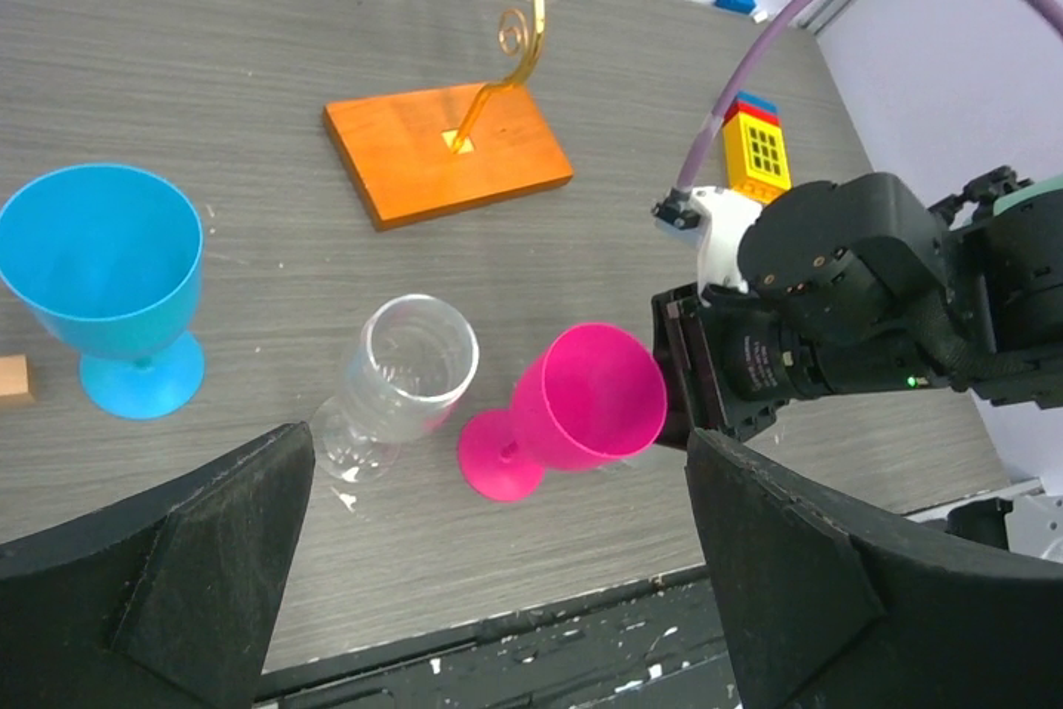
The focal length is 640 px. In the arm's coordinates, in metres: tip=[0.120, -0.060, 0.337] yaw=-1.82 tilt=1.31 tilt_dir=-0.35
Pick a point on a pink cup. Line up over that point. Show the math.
Pink cup: pixel (589, 385)
Where the gripper would land: (313, 569)
Gap right in the image ≈ 0.152 m
Gap up in the image ≈ 0.115 m
Image right, in the arm's axes = (cos(yaw), sin(yaw)) = (cos(-1.82), sin(-1.82)) = (-0.247, -0.969)
Image up, in the arm's axes = (-sin(yaw), cos(yaw)) = (0.969, -0.247)
Move = gap right × image right + gap up × image up = 0.152 × (-0.247, -0.969) + 0.115 × (0.969, -0.247) = (0.074, -0.176) m
Goal = tip + move = (0.120, -0.060) + (0.074, -0.176) = (0.194, -0.236) m
Distance to move = √(0.074² + (-0.176)²) = 0.191 m
Already lined up (within 0.02 m)? 0.191 ≥ 0.02, so no
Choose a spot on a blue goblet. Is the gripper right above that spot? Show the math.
Blue goblet: pixel (96, 237)
Where the gripper would land: (313, 569)
Gap right in the image ≈ -0.146 m
Gap up in the image ≈ 0.151 m
Image right, in the arm's axes = (cos(yaw), sin(yaw)) = (cos(-1.82), sin(-1.82)) = (-0.247, -0.969)
Image up, in the arm's axes = (-sin(yaw), cos(yaw)) = (0.969, -0.247)
Move = gap right × image right + gap up × image up = -0.146 × (-0.247, -0.969) + 0.151 × (0.969, -0.247) = (0.182, 0.104) m
Goal = tip + move = (0.120, -0.060) + (0.182, 0.104) = (0.302, 0.044) m
Distance to move = √(0.182² + 0.104²) = 0.210 m
Lined up (within 0.02 m)? 0.210 ≥ 0.02, so no
